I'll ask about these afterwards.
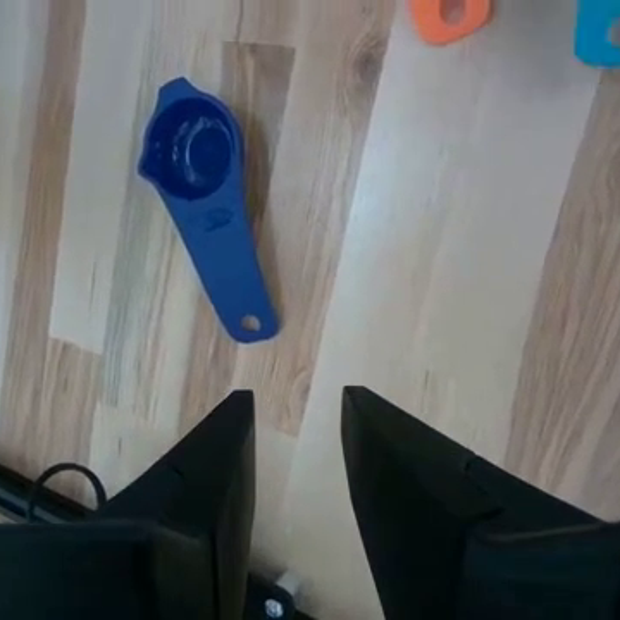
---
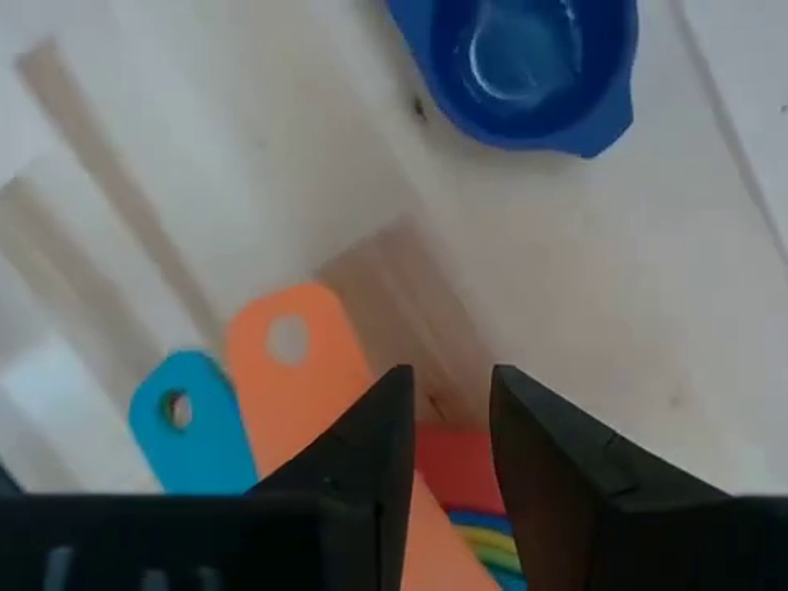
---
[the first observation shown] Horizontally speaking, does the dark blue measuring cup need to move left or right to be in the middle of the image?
right
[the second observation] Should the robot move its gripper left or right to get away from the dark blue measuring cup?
left
